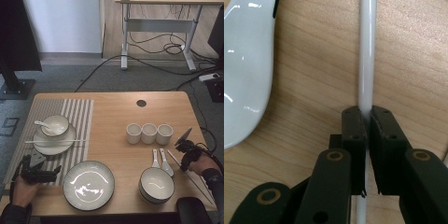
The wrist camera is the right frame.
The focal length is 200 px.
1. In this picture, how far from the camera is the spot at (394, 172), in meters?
Around 0.074m.
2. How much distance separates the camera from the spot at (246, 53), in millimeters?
Roughly 91mm from the viewpoint.
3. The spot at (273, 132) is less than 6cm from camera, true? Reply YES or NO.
NO
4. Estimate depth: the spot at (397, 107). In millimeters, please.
Maybe 104mm.
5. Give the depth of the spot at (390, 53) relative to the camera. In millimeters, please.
Roughly 97mm.
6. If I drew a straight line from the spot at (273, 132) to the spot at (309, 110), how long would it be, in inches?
Roughly 1.0in in a straight line.
